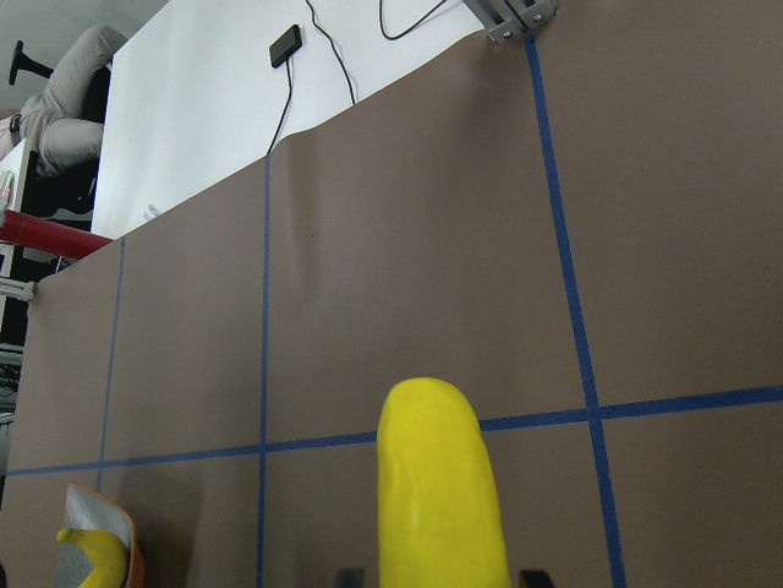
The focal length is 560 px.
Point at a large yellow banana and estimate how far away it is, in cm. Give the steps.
Pixel: (438, 508)
Opposite edges: (378, 485), (493, 482)
Apparent span = √((493 − 378)² + (485 − 482)²) = 115 px
Physical span ≈ 3.4 cm
Depth = focal length × physical span / apparent span = 560 × 3.4 / 115 = 16.6 cm
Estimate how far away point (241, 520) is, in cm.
67.6
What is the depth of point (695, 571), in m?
0.382
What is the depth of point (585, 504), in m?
0.435
